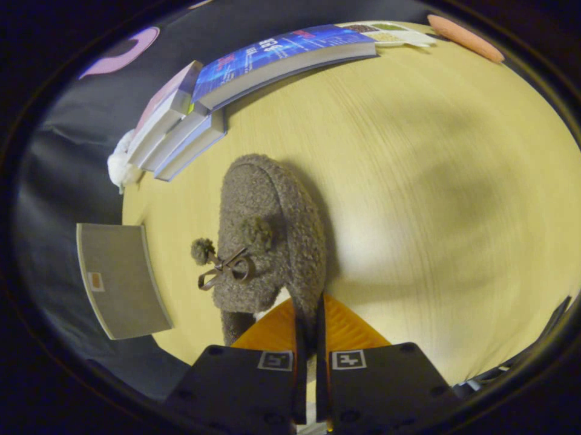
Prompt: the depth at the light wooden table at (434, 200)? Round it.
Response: approximately 5 in

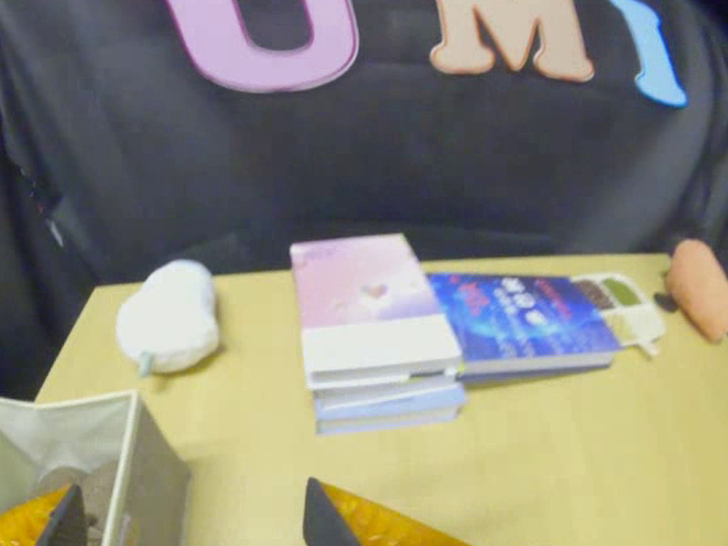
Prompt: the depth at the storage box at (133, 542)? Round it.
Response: approximately 8 in

